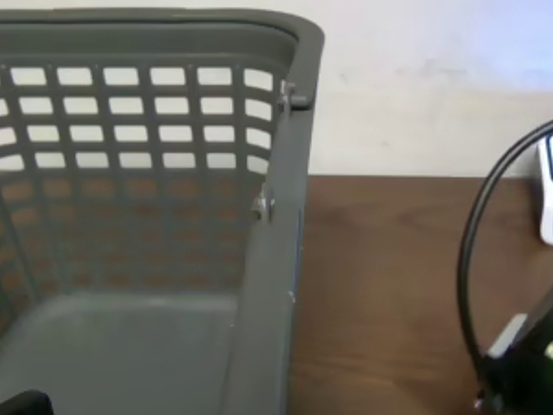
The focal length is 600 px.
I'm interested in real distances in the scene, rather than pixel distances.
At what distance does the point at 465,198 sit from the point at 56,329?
1.515ft

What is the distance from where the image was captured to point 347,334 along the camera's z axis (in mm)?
530

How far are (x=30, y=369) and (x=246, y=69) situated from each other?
11.57 inches

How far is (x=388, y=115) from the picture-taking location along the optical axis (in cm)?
71.0

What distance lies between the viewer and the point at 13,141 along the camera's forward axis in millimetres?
470

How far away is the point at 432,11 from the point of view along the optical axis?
637 millimetres

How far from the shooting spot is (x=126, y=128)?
0.46 meters

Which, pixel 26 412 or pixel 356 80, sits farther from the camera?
pixel 356 80

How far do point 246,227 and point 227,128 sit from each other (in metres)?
0.09

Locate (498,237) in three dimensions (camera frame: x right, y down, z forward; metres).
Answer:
(0.244, 0.032, 0.634)

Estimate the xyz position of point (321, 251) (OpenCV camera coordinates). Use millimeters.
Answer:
(49, 47, 634)

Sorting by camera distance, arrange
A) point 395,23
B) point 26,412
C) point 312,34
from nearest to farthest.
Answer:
point 26,412
point 312,34
point 395,23

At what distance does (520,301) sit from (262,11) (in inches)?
14.14

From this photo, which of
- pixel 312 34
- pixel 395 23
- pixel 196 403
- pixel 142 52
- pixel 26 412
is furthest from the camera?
pixel 395 23

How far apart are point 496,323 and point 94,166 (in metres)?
0.37

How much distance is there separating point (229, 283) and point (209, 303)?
26 mm

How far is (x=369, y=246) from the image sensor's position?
63.7 centimetres

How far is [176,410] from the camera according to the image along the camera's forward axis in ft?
1.46

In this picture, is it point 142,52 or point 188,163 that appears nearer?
point 142,52

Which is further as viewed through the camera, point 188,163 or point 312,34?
point 188,163

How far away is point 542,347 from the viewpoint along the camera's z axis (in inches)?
8.80

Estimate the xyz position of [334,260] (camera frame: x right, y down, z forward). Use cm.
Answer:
(6.2, 5.6, 62.0)

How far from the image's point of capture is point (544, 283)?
566mm
